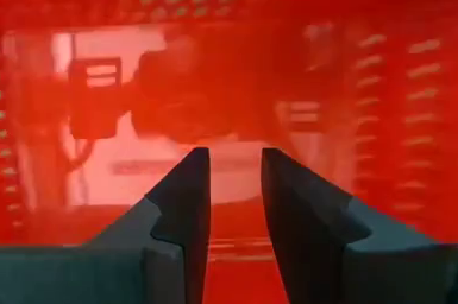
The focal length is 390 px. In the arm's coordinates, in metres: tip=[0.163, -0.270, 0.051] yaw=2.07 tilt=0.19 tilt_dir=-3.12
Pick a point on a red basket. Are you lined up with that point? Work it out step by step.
Red basket: at (27, 82)
Where the gripper would land: (215, 127)
Gap right in the picture ≈ -0.071 m
Gap up in the picture ≈ 0.018 m
Picture right, in the arm's axes = (cos(yaw), sin(yaw)) = (cos(2.07), sin(2.07)) = (-0.479, 0.878)
Picture up, in the arm's axes = (-sin(yaw), cos(yaw)) = (-0.878, -0.479)
Move = gap right × picture right + gap up × picture up = -0.071 × (-0.479, 0.878) + 0.018 × (-0.878, -0.479) = (0.018, -0.071) m
Target = tip + move = (0.163, -0.270) + (0.018, -0.071) = (0.181, -0.341) m
Distance to move = √(0.018² + (-0.071)²) = 0.073 m
Lined up (within 0.02 m)? 0.073 ≥ 0.02, so no
